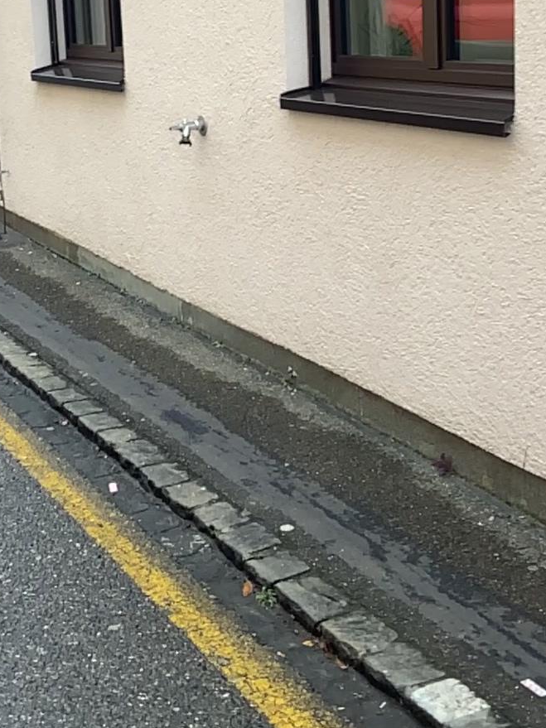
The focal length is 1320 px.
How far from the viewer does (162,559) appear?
11.7 ft

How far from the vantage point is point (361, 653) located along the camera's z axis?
309 cm

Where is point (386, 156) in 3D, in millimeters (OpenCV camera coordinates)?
(342, -620, 3942)

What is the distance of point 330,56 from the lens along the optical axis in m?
4.26

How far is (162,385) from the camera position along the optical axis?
186 inches

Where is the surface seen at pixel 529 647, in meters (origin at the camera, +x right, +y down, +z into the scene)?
(0.56, 0.61, 3.05)

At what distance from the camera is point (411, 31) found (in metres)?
3.97

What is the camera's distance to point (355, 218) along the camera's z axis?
13.6ft

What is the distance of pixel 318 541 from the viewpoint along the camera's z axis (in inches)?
142

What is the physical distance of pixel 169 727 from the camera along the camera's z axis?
282cm

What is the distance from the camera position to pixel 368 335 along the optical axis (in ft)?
13.8

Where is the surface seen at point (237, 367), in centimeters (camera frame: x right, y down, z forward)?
(-13, 1, 482)
